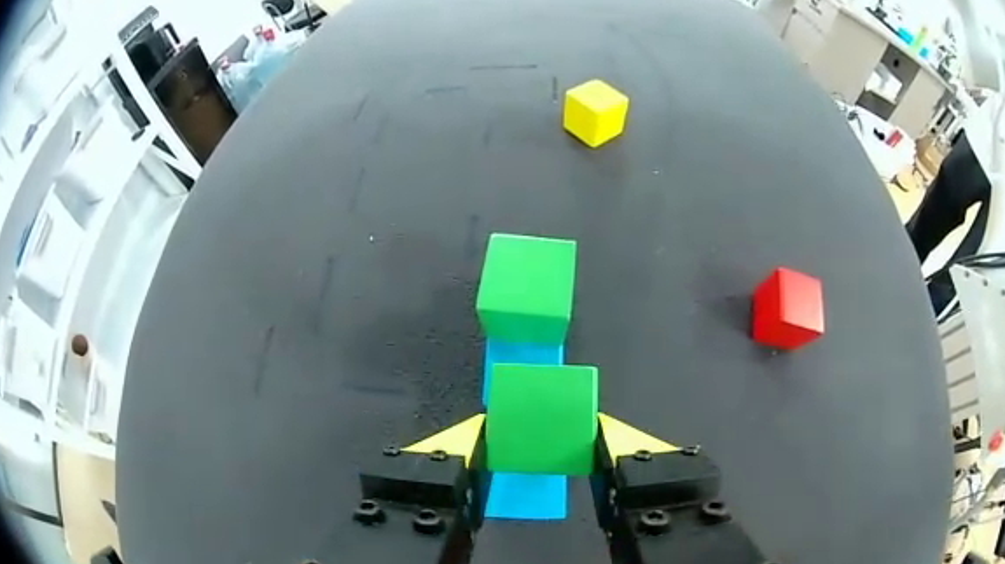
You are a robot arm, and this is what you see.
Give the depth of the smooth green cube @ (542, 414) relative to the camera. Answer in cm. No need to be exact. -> ~9cm
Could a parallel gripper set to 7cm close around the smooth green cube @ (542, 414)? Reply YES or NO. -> YES
